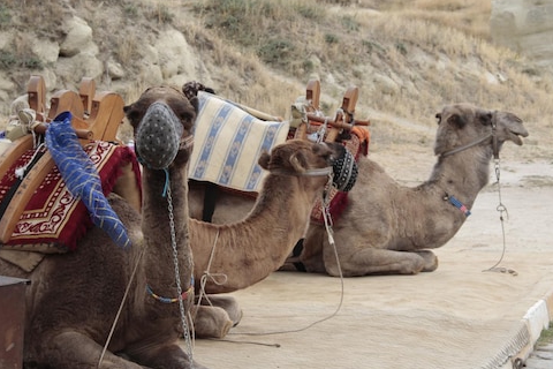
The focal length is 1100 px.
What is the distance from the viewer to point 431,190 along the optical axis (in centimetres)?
949

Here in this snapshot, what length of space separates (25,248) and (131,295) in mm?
588

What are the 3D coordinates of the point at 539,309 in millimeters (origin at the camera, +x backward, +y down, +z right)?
(-7749, 884, 1861)

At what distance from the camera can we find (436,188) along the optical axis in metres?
9.50

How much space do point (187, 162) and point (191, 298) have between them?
783 millimetres

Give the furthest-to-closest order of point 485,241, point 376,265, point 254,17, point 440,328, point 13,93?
point 254,17, point 13,93, point 485,241, point 376,265, point 440,328

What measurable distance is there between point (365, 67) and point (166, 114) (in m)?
24.3

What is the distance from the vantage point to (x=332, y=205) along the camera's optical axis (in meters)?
8.91

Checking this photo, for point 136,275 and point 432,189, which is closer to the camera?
point 136,275

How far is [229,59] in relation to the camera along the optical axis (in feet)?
82.2

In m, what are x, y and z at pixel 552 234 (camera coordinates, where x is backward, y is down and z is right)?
(-11.88, 0.54, 2.99)

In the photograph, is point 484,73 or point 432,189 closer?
point 432,189

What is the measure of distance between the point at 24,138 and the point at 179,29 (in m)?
19.2

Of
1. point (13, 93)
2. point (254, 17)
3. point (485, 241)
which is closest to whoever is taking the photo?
point (485, 241)

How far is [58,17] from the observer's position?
71.0 ft

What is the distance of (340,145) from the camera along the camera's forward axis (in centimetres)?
662

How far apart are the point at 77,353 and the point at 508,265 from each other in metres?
5.70

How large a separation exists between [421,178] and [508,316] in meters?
9.55

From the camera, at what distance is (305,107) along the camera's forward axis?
27.8 ft

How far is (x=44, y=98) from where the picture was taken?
19.5 feet

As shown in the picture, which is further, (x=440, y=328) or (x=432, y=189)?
(x=432, y=189)

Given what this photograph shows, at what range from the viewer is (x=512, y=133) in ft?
31.6

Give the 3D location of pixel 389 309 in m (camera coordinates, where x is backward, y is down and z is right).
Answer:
(-7.49, 0.85, 0.78)
